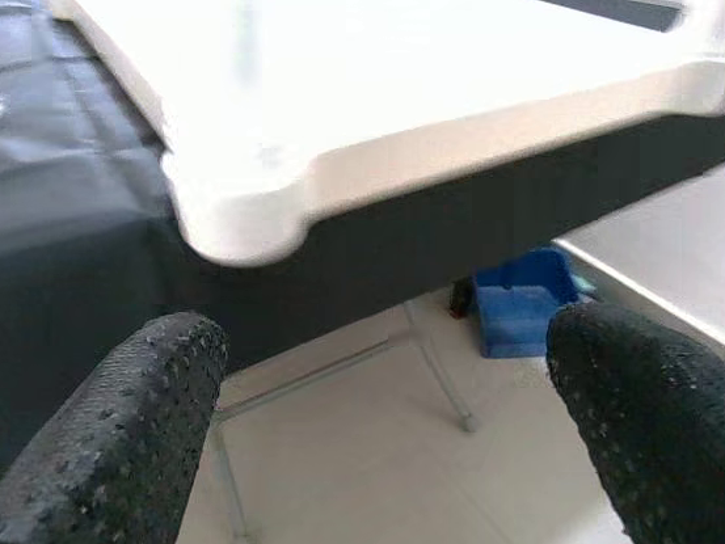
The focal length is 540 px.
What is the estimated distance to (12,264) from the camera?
210mm

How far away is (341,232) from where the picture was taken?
282 mm

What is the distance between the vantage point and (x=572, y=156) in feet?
1.185

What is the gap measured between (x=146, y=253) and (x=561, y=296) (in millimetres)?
1126

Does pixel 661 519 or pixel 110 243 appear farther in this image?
pixel 110 243

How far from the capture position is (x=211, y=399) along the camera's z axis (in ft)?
0.302

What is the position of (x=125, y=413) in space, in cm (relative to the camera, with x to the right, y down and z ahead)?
(-2.9, 1.7, 6.4)

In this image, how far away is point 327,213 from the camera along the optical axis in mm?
271

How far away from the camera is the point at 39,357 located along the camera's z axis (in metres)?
0.222

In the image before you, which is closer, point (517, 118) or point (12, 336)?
point (12, 336)

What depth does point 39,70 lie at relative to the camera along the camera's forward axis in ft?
1.272

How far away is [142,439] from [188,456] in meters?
0.016

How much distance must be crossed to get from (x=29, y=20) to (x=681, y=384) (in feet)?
2.065

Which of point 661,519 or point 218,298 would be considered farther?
point 218,298

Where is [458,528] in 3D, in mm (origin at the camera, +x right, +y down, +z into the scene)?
(154, 416, 848)

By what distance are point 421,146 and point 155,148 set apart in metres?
0.142

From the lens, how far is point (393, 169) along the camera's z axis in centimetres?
27.7

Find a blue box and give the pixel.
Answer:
[523,317]
